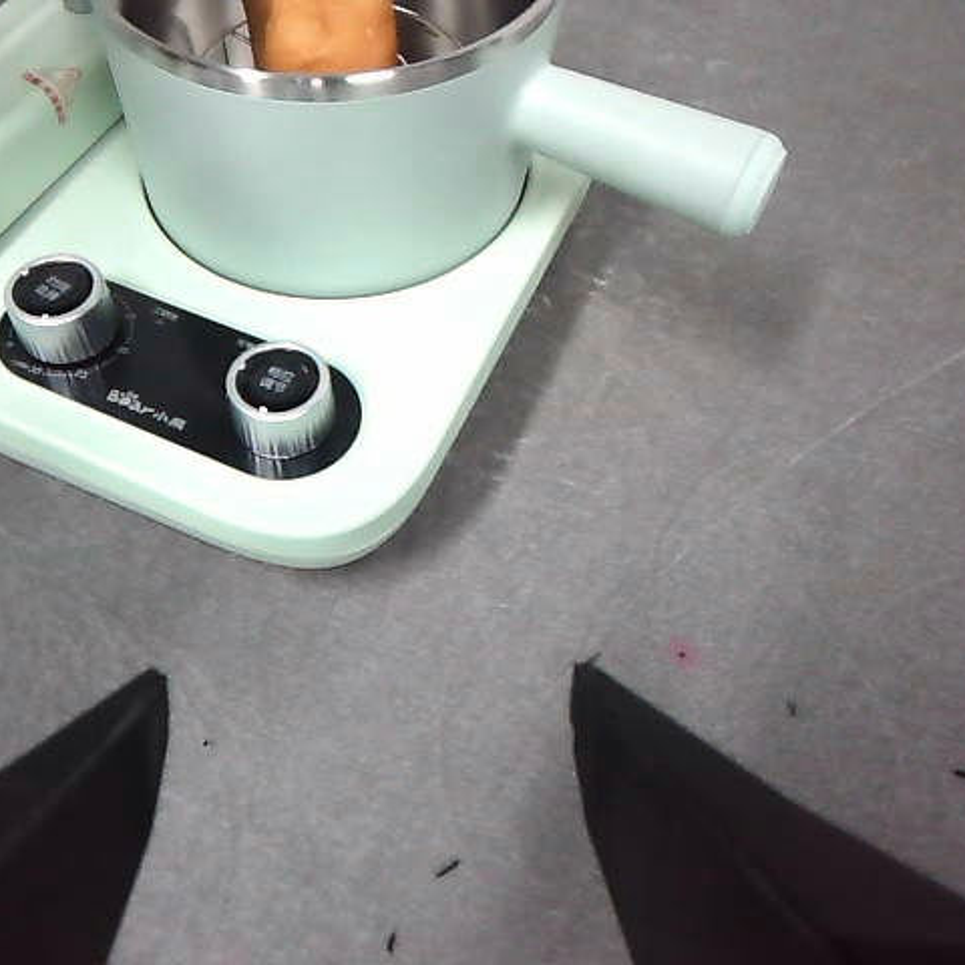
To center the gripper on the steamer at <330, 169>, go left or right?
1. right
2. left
2.
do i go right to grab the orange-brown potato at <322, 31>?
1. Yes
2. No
2.
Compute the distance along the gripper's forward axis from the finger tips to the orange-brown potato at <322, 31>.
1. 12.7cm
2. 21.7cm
2.
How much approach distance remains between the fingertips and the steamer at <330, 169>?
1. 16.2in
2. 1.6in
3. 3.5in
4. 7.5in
4.
